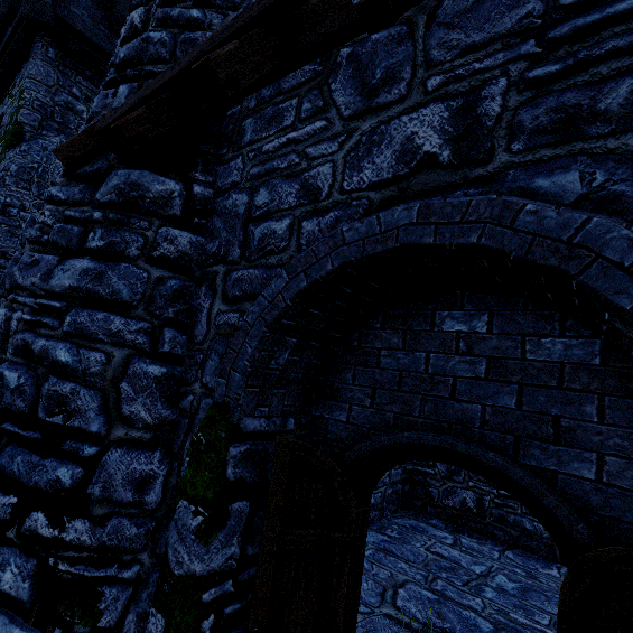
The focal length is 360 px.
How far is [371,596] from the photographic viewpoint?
5425mm

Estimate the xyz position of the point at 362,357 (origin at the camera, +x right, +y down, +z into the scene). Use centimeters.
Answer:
(45, 41, 351)

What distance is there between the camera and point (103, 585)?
2.94 m

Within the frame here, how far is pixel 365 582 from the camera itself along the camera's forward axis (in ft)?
19.0

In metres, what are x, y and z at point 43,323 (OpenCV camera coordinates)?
(-2.70, 0.07, 3.51)

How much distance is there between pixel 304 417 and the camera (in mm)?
3627

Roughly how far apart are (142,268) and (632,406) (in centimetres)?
419

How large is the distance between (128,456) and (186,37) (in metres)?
4.65

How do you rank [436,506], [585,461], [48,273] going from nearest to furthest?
[585,461]
[48,273]
[436,506]

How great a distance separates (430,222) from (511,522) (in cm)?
894

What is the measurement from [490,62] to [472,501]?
9.39 meters

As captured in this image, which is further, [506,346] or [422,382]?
[422,382]

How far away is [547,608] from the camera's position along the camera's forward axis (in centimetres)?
581

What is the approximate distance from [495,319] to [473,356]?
1.11 ft

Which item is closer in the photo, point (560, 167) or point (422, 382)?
point (560, 167)

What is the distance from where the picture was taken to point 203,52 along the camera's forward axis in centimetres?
235

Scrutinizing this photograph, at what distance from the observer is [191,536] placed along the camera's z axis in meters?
2.71

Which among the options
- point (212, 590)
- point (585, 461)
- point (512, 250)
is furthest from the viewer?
point (212, 590)

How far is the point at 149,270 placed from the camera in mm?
3679

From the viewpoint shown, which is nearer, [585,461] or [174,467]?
[585,461]

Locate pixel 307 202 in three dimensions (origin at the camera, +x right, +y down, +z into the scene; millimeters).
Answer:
(-75, -937, 2983)

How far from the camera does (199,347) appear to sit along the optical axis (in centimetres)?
346

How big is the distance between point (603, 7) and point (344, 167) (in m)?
1.62
